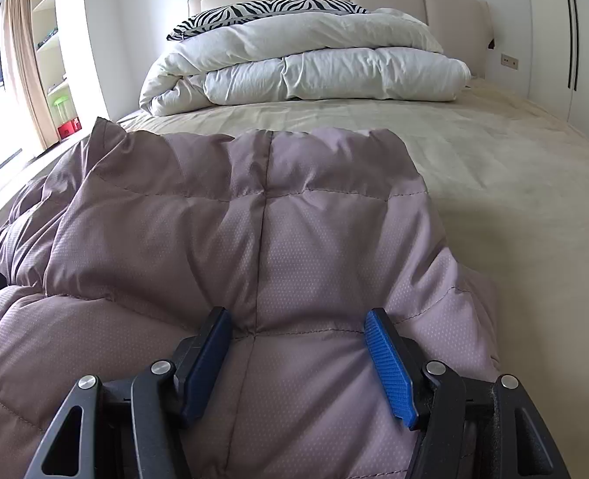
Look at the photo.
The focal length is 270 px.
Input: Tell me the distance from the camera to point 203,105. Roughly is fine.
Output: Seen from the camera, point 203,105 lies at a depth of 72 cm.
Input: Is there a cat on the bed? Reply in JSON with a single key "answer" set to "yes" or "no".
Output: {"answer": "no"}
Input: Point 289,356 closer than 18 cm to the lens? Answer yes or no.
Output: yes
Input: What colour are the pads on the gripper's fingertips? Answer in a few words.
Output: Blue.
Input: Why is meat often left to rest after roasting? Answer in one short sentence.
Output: Resting helps the meat keep its juices when it is cut.
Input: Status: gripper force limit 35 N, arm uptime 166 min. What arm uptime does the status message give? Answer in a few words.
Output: 166 min.
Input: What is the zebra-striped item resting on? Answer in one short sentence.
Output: It is resting on the folded white bedding.
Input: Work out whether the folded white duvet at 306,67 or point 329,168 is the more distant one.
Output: Seen from the camera, of the folded white duvet at 306,67 and point 329,168 the further one is the folded white duvet at 306,67.
